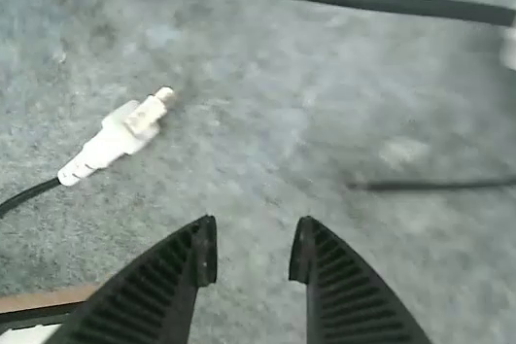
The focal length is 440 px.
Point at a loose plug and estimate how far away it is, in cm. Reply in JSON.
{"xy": [123, 136], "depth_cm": 15.5}
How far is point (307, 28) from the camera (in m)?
0.153
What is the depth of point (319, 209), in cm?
17.8
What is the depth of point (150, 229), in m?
0.179
